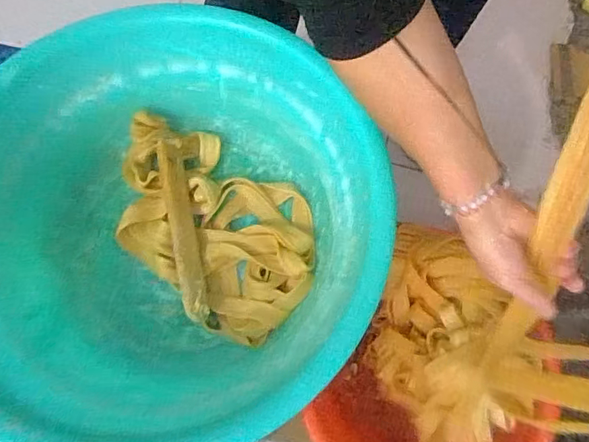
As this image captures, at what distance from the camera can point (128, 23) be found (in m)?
0.509

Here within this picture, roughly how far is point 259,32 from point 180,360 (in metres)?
0.356

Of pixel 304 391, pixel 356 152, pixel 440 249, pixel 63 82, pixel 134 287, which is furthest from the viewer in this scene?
pixel 440 249

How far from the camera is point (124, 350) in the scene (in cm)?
53.9

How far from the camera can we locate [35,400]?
0.449 metres

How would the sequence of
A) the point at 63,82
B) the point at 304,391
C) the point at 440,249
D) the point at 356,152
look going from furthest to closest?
1. the point at 440,249
2. the point at 63,82
3. the point at 356,152
4. the point at 304,391

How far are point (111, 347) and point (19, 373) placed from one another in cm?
9.1

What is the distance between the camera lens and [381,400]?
0.871m

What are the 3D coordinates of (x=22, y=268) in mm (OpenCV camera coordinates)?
(-280, 46, 525)

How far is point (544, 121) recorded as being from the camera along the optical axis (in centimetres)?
109.4

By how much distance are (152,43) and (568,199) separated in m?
0.456

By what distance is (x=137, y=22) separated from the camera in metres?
0.509

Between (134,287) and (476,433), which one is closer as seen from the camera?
(134,287)

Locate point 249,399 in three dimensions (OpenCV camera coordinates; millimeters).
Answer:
(-37, 148, 434)

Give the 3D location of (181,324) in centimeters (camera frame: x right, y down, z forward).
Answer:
(-12.7, 11.4, 57.6)

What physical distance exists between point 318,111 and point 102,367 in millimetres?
340

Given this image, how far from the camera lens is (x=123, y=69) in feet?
1.797

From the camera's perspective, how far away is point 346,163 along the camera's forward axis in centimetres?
50.2

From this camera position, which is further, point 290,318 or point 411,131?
point 290,318

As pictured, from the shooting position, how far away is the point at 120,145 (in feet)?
1.995

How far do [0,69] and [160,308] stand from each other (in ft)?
0.993

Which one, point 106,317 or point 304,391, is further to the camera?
point 106,317

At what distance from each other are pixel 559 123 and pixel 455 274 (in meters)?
0.571
